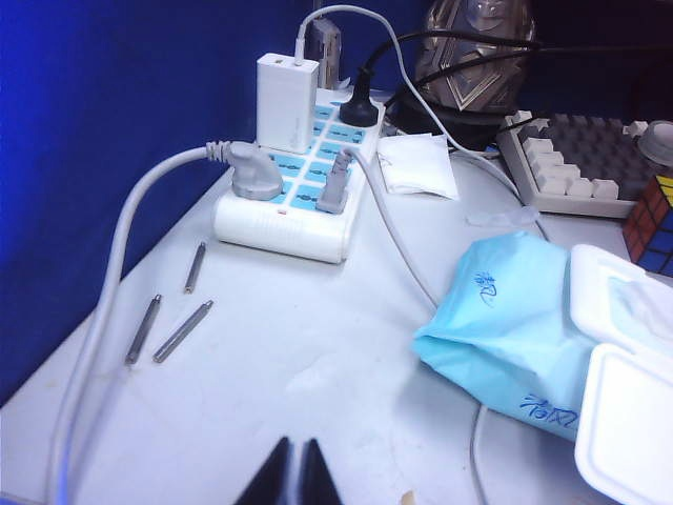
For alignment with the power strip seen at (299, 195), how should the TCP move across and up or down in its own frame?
2.7 cm left and 5.3 cm down
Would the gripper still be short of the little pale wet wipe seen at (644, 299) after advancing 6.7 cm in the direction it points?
yes
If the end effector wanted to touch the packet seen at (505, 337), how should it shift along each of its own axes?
8.6 cm right, 6.9 cm down and 12.0 cm forward
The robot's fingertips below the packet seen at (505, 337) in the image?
yes
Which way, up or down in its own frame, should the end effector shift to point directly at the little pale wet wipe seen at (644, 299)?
down
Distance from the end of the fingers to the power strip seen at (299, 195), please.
roughly 26.9 cm
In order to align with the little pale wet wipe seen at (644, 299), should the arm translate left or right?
right
